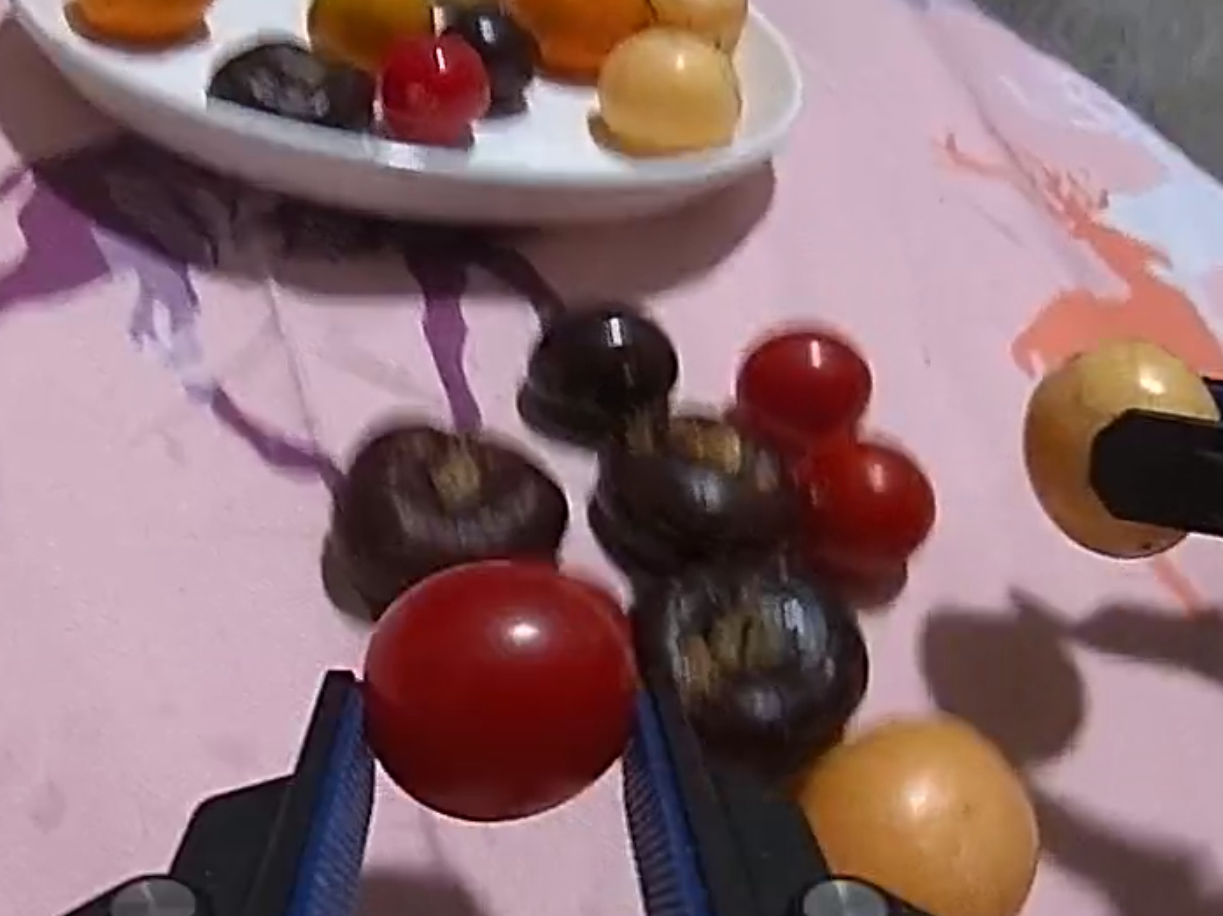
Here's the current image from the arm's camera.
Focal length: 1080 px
With the large orange-yellow fruit near <913, 808> as the goal, is the required motion of the red tomato near <505, 666> to the left or to the right in the image? -> right
In the image, should the large orange-yellow fruit near <913, 808> move up or down to reach the red tomato near <505, 666>? -> up
Is the width of the red tomato near <505, 666> too great for fingers that open to 0.7 in? Yes or no? -> yes
